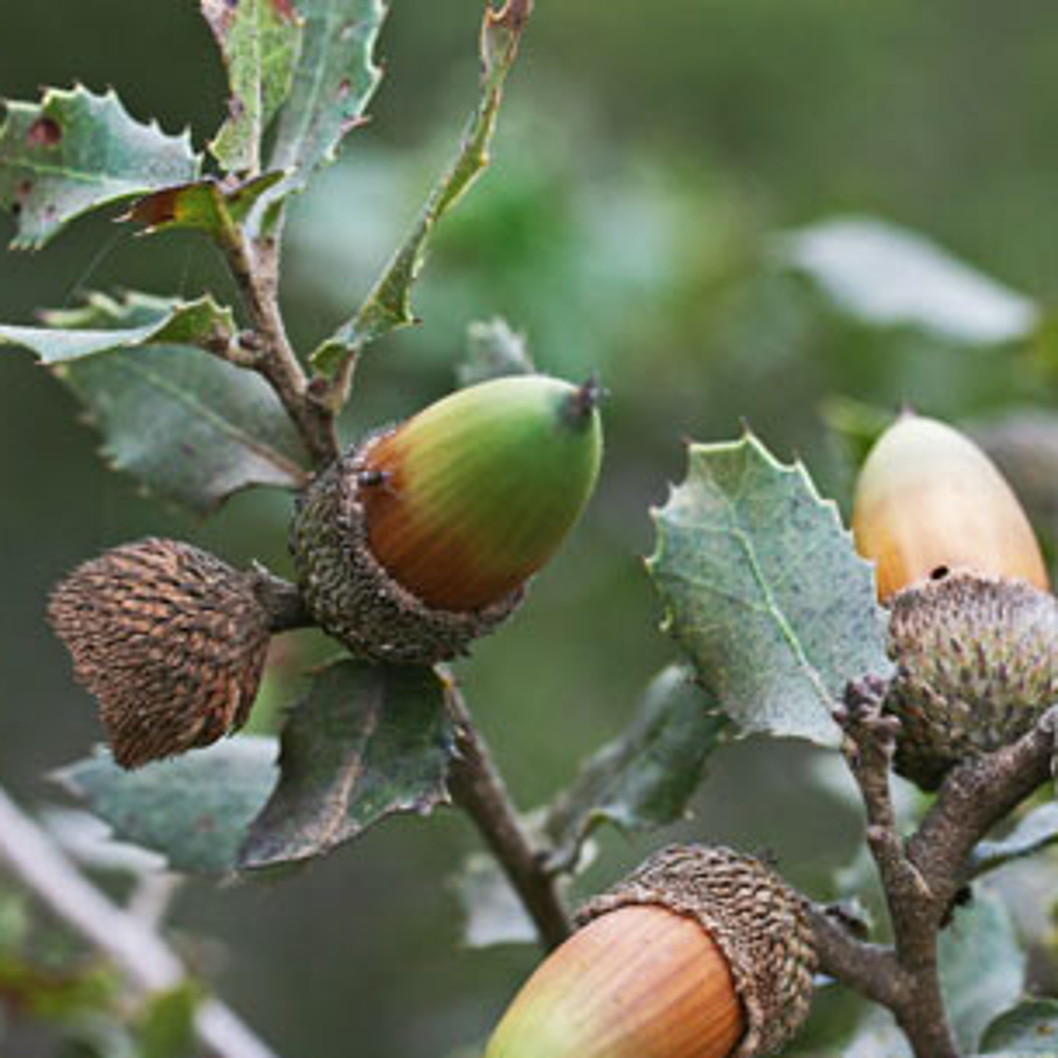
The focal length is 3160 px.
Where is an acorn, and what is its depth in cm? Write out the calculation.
Position in the image: (959, 598)
Opposite edges: (920, 417), (986, 751)
Size in the image = √((986 - 920)² + (751 - 417)²) = 340 px
Real size ≈ 2.9 cm
Depth = focal length · real size / size in the image = 3160 · 2.9 / 340 = 27.0 cm
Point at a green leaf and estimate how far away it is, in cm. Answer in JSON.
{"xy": [60, 338], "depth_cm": 25.0}
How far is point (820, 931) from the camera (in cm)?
26.2
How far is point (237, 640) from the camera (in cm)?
26.1
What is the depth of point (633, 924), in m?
0.255
